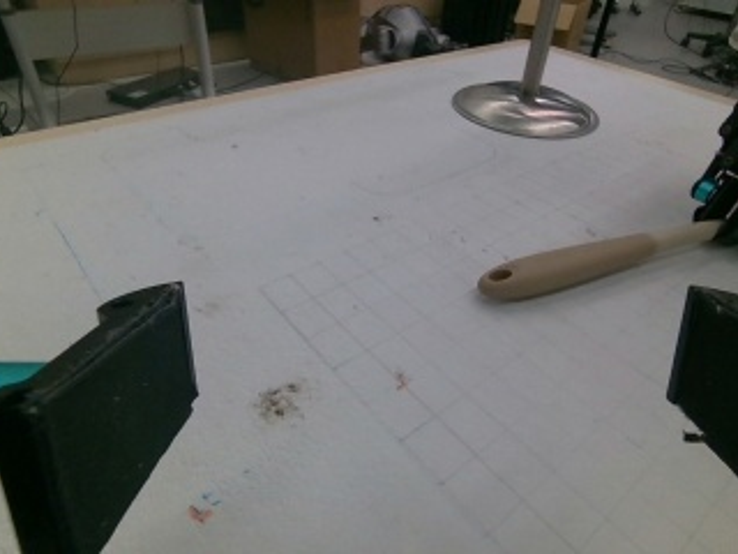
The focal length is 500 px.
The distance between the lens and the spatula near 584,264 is 29 cm.
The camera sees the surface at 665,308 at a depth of 28 cm.
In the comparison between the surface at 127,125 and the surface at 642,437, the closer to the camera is the surface at 642,437.
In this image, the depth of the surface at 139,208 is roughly 33 cm.
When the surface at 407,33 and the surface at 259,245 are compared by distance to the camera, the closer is the surface at 259,245.
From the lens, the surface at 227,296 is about 27 cm away.
